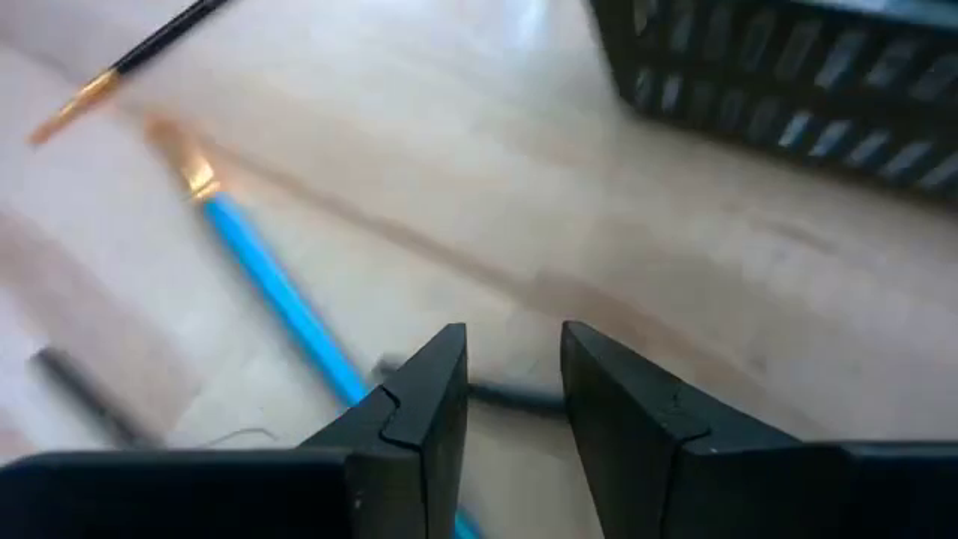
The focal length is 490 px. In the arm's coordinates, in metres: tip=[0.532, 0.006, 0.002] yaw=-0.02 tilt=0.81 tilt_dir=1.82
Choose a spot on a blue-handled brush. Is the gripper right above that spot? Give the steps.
Blue-handled brush: pixel (277, 300)
Where the gripper would land: (532, 363)
Offset right in the image ≈ -0.071 m
Offset up in the image ≈ 0.021 m
Image right, in the arm's axes = (cos(yaw), sin(yaw)) = (cos(-0.02), sin(-0.02)) = (1.000, -0.020)
Image up, in the arm's axes = (-sin(yaw), cos(yaw)) = (0.020, 1.000)
Move = offset right · image right + offset up · image up = -0.071 · (1.000, -0.020) + 0.021 · (0.020, 1.000) = (-0.071, 0.022) m
Goal = tip + move = (0.532, 0.006) + (-0.071, 0.022) = (0.461, 0.028) m
Distance to move = √((-0.071)² + 0.022²) = 0.074 m
Lined up (within 0.02 m)? 0.074 ≥ 0.02, so no
